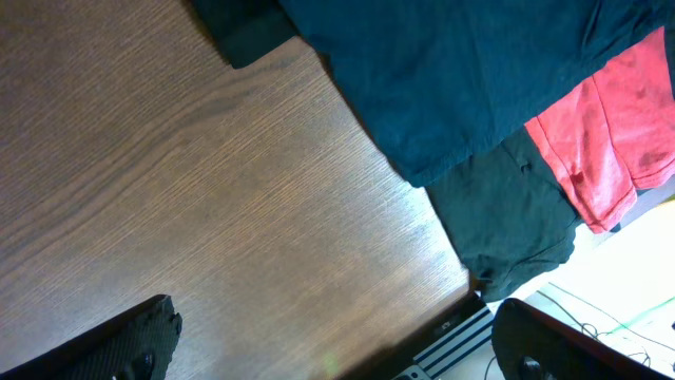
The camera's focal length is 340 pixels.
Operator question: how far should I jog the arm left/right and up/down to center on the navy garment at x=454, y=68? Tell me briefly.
9.0 cm right and 4.7 cm up.

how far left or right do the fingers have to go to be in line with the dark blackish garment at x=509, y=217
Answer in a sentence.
My estimate is 17.4 cm right.

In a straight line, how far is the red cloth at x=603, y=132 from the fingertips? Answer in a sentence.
The fingertips are 34.5 cm from the red cloth.

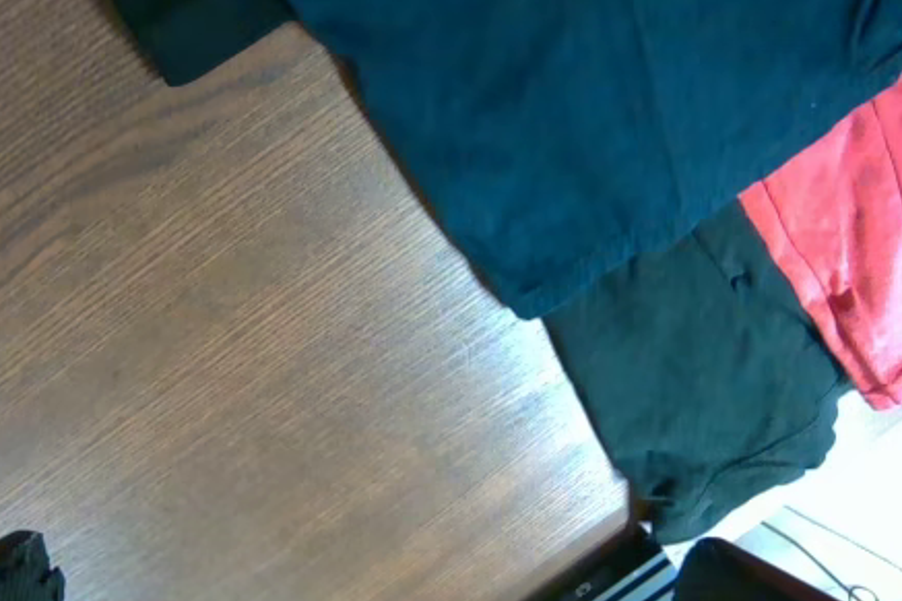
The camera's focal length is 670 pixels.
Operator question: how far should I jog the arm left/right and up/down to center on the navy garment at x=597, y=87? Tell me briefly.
9.0 cm right and 4.7 cm up.

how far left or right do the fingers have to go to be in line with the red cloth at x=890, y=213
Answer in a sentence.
My estimate is 24.9 cm right.

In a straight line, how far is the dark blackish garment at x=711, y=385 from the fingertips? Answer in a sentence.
The fingertips are 30.5 cm from the dark blackish garment at x=711, y=385.

